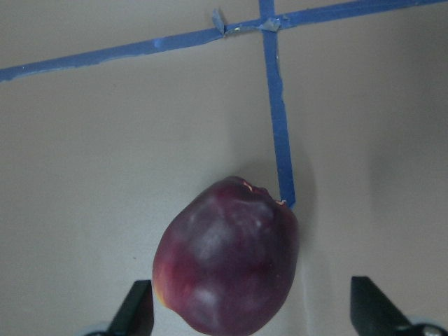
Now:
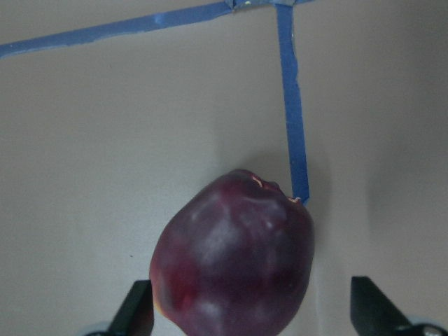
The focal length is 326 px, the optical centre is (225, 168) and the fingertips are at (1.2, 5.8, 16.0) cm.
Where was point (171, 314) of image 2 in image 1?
[172, 304]
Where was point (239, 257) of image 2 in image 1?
[232, 252]
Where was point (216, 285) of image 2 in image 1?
[213, 276]
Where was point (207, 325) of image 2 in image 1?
[205, 311]
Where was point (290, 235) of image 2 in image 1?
[276, 232]
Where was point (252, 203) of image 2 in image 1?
[243, 204]
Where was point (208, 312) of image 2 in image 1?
[206, 299]
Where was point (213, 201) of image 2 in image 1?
[209, 204]
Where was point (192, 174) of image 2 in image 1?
[190, 182]
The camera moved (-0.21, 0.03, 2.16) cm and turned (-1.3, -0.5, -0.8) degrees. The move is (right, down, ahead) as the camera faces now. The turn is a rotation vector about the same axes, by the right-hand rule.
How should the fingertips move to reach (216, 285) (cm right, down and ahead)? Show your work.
Match in image 1: (213, 276)
Lens distortion: small, but there's too little parallax to triangulate reliably
Depth by eye ≈ 14.9 cm
Right of the camera = (x - centre x) * depth / focal length = (216 - 225) * 14.9 / 326 = -0.4 cm
Down from the camera = (y - centre y) * depth / focal length = (285 - 168) * 14.9 / 326 = 5.3 cm
From the fingertips = (right, down, depth) - fingertips = (-0.4, 5.3, 14.9) - (1.2, 5.8, 16.0) = (-1.6, -0.5, -1.1) cm
Would the fingertips close on that exact spot? yes
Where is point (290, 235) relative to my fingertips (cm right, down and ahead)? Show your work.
Match in image 1: (276, 232)
Lens distortion: small
Without the rotation = (276, 232) rotated by (1.3, 0.5, 0.8) degrees = (278, 225)
Parallax in x = 278 - 290 = -12 px
Pixels from centre = 278 - 225 = 53 px
Depth = (focal length * move right - pixels from centre * move ahead) / parallax = (326 * (-0.21) - 53 * 2.16) / (-12) = (-68.46 - 114.48) / (-12) = -182.94 / (-12) = 15.2 cm
Right of the camera = (x - centre x) * depth / focal length = (290 - 225) * 15.2 / 326 = 3.0 cm
Down from the camera = (y - centre y) * depth / focal length = (235 - 168) * 15.2 / 326 = 3.1 cm
From the fingertips = (right, down, depth) - fingertips = (3.0, 3.1, 15.2) - (1.2, 5.8, 16.0) = (1.8, -2.7, -0.8) cm
Would the fingertips close on that exact spot? no
